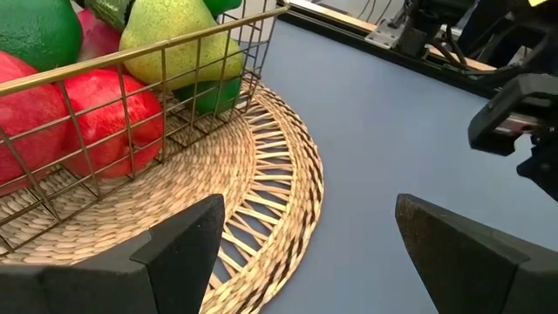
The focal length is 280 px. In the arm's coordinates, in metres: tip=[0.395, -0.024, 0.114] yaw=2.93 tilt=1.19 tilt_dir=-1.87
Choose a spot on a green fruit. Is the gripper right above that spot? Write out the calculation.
Green fruit: at (39, 22)
Spot straight below the gripper: (262, 312)
Gap right in the image ≈ -0.172 m
Gap up in the image ≈ 0.129 m
Image right, in the arm's axes = (cos(yaw), sin(yaw)) = (cos(2.93), sin(2.93)) = (-0.978, 0.210)
Image up, in the arm's axes = (-sin(yaw), cos(yaw)) = (-0.210, -0.978)
Move = gap right * image right + gap up * image up = -0.172 * (-0.978, 0.210) + 0.129 * (-0.210, -0.978) = (0.141, -0.162) m
Target = tip + move = (0.395, -0.024) + (0.141, -0.162) = (0.536, -0.186) m
Distance to move = sqrt(0.141^2 + (-0.162)^2) = 0.215 m
Lined up (within 0.02 m)? 0.215 >= 0.02, so no
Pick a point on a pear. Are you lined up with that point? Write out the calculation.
Pear: at (163, 18)
Spot straight below the gripper: (262, 312)
Gap right in the image ≈ -0.096 m
Gap up in the image ≈ 0.141 m
Image right, in the arm's axes = (cos(yaw), sin(yaw)) = (cos(2.93), sin(2.93)) = (-0.978, 0.210)
Image up, in the arm's axes = (-sin(yaw), cos(yaw)) = (-0.210, -0.978)
Move = gap right * image right + gap up * image up = -0.096 * (-0.978, 0.210) + 0.141 * (-0.210, -0.978) = (0.064, -0.158) m
Target = tip + move = (0.395, -0.024) + (0.064, -0.158) = (0.459, -0.182) m
Distance to move = sqrt(0.064^2 + (-0.158)^2) = 0.170 m
Lined up (within 0.02 m)? 0.170 >= 0.02, so no
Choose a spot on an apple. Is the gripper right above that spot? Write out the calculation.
Apple: at (93, 86)
Spot straight below the gripper: (262, 312)
Gap right in the image ≈ -0.131 m
Gap up in the image ≈ 0.102 m
Image right, in the arm's axes = (cos(yaw), sin(yaw)) = (cos(2.93), sin(2.93)) = (-0.978, 0.210)
Image up, in the arm's axes = (-sin(yaw), cos(yaw)) = (-0.210, -0.978)
Move = gap right * image right + gap up * image up = -0.131 * (-0.978, 0.210) + 0.102 * (-0.210, -0.978) = (0.107, -0.127) m
Target = tip + move = (0.395, -0.024) + (0.107, -0.127) = (0.502, -0.151) m
Distance to move = sqrt(0.107^2 + (-0.127)^2) = 0.166 m
Lined up (within 0.02 m)? 0.166 >= 0.02, so no
